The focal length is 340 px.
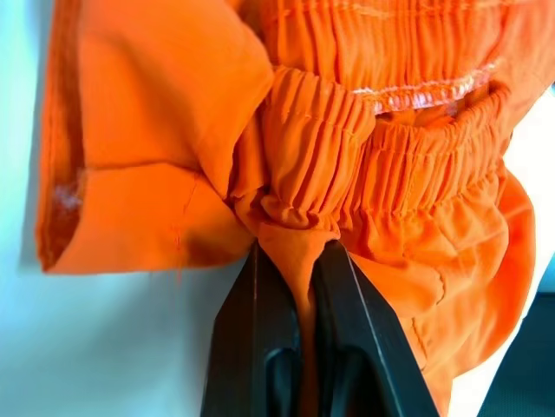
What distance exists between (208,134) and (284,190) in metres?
0.021

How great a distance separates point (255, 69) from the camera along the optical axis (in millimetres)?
69

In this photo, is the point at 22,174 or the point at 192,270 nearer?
the point at 22,174

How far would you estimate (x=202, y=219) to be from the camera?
3.08 inches

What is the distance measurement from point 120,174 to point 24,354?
0.042 m

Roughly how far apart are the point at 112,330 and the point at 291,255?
4.7 cm

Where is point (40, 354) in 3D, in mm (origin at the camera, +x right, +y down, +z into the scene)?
(-48, 31, 71)

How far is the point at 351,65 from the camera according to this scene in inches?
3.12

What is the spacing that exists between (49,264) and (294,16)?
70 mm

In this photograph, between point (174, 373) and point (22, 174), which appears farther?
point (174, 373)

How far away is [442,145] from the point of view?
10.1 cm

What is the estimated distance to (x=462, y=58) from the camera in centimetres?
9.8

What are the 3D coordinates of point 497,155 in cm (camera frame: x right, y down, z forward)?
(8.4, -1.9, 12.6)

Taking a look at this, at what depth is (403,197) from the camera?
101 mm

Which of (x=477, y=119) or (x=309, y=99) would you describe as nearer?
(x=309, y=99)

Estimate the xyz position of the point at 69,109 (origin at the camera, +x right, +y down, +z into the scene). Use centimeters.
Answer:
(-3.6, -1.7, 6.1)

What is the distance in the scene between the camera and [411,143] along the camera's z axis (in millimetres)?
94

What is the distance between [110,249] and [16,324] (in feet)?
0.081

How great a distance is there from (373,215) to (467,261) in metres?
0.052

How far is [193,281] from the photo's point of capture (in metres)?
0.091

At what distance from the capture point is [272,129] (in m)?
0.075
